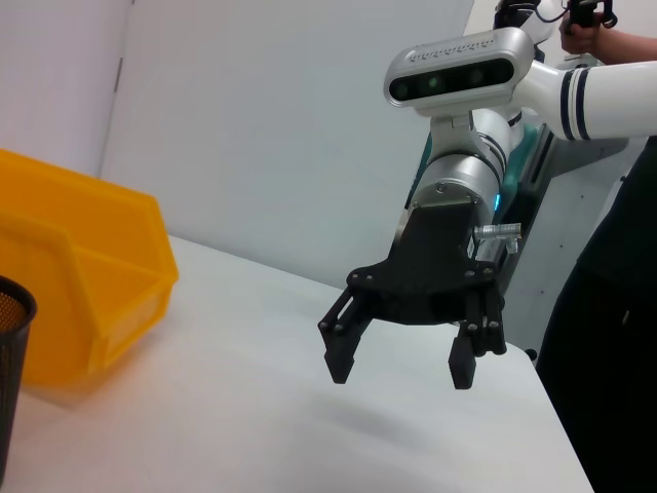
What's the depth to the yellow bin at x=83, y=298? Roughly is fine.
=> 39 cm
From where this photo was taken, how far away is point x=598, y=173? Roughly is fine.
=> 186 cm
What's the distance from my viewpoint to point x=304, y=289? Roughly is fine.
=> 78 cm
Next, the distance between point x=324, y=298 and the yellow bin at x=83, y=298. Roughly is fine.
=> 41 cm
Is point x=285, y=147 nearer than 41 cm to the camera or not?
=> no
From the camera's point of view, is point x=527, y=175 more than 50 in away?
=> yes
